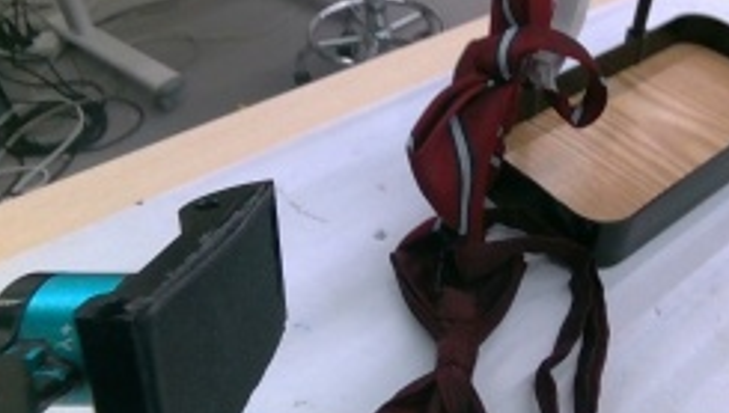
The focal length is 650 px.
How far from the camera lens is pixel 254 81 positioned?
1.609 metres

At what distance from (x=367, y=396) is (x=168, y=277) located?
0.184 metres

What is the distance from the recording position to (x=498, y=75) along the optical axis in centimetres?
22.6

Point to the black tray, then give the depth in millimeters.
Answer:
(670, 129), 328 millimeters

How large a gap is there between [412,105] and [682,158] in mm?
156

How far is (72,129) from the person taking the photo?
1.506 metres

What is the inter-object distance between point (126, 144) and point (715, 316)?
1387mm

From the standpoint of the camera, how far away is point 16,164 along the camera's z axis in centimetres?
142.8

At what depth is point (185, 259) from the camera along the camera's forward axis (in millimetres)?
79

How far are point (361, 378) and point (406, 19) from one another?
1375mm

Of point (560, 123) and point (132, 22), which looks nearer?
point (560, 123)

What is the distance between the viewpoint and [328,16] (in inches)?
65.81

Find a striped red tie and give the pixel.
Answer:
(492, 99)

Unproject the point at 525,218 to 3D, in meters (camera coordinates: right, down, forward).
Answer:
(0.073, 0.005, 0.284)

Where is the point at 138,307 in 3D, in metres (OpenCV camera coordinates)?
(-0.022, 0.010, 0.070)

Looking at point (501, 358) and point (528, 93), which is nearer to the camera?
point (501, 358)

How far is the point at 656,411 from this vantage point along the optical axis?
226 millimetres

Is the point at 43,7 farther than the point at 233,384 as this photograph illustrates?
Yes

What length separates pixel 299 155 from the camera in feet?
1.163
